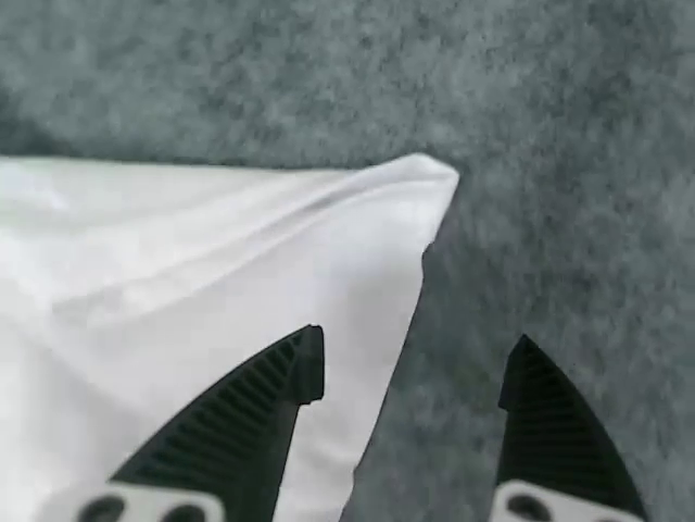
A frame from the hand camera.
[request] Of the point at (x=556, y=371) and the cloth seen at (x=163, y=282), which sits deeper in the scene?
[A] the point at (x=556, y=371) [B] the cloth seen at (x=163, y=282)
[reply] [B]
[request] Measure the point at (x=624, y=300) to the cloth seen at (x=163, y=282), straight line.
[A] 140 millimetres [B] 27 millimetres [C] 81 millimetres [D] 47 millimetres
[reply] [A]
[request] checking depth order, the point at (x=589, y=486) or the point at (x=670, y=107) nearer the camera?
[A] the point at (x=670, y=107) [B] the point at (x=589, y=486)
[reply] [B]
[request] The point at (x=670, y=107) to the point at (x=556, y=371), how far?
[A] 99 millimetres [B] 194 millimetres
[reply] [A]
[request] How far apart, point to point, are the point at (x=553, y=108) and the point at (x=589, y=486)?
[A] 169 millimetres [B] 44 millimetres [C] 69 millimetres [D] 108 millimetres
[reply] [D]
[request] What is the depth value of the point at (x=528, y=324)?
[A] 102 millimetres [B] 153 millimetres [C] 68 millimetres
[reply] [B]
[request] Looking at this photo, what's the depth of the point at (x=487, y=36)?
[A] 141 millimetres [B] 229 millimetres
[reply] [A]
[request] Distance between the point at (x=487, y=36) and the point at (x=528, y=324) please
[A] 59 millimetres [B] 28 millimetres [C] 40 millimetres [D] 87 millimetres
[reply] [D]
